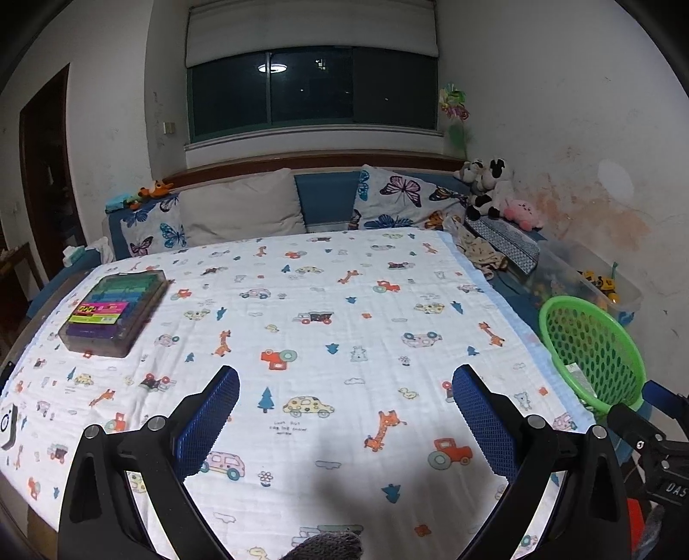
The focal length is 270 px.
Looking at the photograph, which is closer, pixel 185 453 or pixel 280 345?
pixel 185 453

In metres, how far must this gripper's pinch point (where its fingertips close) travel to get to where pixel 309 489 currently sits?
0.14

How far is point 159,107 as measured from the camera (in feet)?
3.54

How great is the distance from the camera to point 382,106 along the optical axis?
173.3 centimetres

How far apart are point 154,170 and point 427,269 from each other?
1657 mm

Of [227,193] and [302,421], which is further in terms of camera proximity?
[227,193]

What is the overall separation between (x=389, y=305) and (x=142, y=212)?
1409 millimetres

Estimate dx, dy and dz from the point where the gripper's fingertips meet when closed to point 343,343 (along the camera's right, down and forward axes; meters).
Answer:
(0.000, 0.028, 0.202)

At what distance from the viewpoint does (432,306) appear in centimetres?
39.2

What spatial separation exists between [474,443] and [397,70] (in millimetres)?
2403

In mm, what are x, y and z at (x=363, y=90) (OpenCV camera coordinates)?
(154, -1601, 1650)

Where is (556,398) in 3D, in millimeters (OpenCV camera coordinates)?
(261, 129, 228)

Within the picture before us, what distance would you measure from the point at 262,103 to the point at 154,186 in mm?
1077

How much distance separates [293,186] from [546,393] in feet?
4.09

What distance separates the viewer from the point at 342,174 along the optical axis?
1251mm

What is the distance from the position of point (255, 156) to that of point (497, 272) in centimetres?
172.7

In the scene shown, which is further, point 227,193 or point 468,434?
point 227,193

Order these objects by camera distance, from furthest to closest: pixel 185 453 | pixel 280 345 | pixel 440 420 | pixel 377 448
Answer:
1. pixel 280 345
2. pixel 440 420
3. pixel 377 448
4. pixel 185 453

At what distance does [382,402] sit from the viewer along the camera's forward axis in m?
0.26

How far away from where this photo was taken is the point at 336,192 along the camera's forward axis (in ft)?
4.15

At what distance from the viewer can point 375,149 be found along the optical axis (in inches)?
71.41

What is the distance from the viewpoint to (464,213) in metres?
1.27

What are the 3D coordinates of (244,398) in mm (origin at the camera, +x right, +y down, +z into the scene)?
(-108, 115, 260)

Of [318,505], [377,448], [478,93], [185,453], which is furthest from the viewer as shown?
[478,93]

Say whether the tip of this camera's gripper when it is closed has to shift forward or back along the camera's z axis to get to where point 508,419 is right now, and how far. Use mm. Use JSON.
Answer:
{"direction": "back", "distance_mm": 65}

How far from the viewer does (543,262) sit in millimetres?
769

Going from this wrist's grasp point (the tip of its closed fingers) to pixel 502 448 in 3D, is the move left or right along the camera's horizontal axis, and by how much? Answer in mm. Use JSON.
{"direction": "right", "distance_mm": 49}
